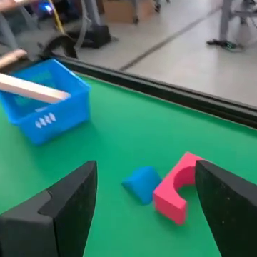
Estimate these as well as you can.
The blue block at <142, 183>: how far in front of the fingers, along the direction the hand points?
10.9cm

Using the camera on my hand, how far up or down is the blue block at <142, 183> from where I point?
Down: 8.0cm

